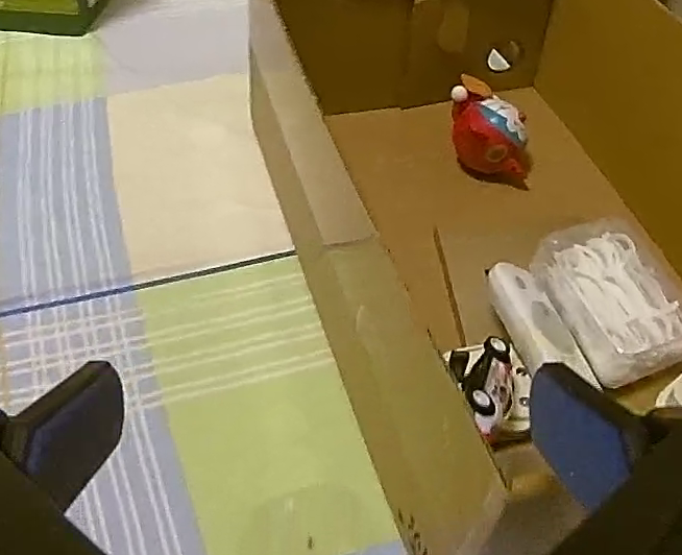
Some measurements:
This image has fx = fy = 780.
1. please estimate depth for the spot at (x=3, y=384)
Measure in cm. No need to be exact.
Its depth is about 36 centimeters.
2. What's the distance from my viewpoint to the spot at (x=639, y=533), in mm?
That's 73 millimeters.
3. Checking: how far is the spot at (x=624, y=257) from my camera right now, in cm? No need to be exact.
Roughly 39 centimeters from the viewpoint.
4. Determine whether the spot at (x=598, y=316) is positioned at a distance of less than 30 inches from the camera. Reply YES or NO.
YES.
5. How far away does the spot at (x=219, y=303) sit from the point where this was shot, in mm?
About 402 millimeters.
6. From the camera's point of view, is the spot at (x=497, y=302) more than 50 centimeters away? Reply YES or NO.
NO.
